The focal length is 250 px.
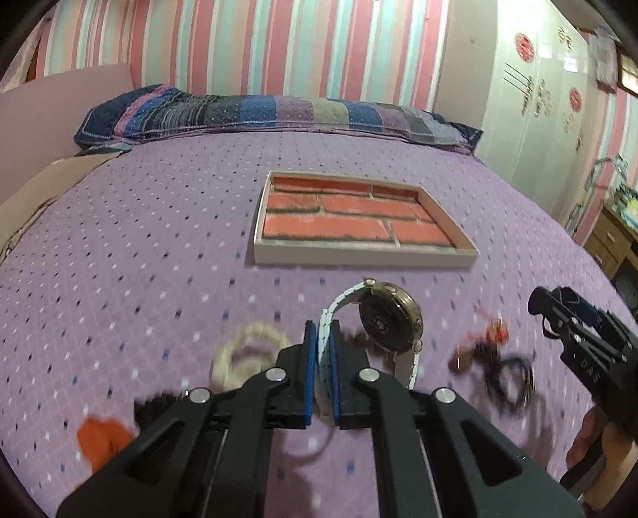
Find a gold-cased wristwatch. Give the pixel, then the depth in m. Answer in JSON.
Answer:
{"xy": [390, 322], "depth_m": 0.123}

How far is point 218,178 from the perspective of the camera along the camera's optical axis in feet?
1.67

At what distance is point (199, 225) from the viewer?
0.36 metres

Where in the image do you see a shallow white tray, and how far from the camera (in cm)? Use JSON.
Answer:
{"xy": [360, 255], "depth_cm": 30.7}

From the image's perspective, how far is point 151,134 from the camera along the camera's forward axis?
2.755ft

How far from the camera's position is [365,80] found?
136.8cm

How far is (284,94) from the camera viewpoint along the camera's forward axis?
1391mm

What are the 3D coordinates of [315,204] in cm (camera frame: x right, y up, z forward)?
(-0.5, 9.9, 43.8)

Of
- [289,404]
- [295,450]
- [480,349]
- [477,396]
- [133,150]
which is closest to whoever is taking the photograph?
[289,404]

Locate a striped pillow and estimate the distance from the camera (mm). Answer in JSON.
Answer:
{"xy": [279, 115], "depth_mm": 937}

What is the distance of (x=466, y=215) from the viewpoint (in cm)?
49.8

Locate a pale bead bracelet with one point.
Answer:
[249, 348]

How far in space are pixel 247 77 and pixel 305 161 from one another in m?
1.23

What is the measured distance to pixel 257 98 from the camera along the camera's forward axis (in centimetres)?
98.4

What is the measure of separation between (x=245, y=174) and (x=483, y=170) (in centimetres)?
110.8

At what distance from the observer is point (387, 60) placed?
1264 millimetres

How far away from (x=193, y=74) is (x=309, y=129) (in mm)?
1090

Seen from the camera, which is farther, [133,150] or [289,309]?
[133,150]

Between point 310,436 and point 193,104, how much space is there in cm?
135.8

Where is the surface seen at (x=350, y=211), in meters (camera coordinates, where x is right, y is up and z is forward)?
(0.056, 0.085, 0.433)

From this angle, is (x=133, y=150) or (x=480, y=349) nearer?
(x=480, y=349)
